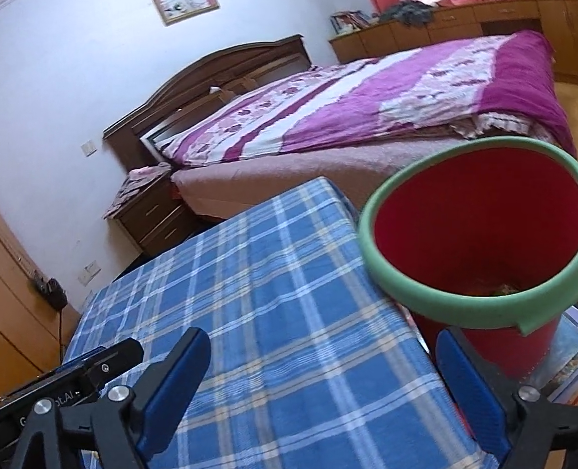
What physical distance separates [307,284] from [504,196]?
0.274m

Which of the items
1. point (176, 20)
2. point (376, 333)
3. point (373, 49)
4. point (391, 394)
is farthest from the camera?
point (373, 49)

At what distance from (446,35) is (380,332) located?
3.077 m

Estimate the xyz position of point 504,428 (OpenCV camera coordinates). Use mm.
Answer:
(51, 48, 50)

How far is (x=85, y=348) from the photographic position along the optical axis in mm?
434

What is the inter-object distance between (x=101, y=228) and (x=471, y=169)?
7.091 feet

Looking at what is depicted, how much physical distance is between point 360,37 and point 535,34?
2042 mm

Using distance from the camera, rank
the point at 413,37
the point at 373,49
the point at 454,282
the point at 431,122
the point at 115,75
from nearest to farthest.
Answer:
the point at 454,282 → the point at 431,122 → the point at 115,75 → the point at 413,37 → the point at 373,49

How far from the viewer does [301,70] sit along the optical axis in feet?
8.932

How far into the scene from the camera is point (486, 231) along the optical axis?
0.365 metres

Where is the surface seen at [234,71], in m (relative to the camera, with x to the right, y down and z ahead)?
(-0.492, -1.376, 2.332)

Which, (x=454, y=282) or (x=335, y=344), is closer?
(x=335, y=344)

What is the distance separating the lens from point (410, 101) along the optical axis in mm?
711

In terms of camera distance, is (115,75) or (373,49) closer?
(115,75)

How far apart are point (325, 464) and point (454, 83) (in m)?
1.036

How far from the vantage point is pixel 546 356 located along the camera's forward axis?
29.1 centimetres

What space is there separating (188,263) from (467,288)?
0.453 meters

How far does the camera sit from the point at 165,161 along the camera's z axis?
1942mm

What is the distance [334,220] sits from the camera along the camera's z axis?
39.5 cm

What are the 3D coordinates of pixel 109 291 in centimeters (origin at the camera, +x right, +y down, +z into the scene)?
(-38.8, 11.6, 57.3)

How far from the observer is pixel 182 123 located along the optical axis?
206.7 cm

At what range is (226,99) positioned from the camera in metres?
2.262
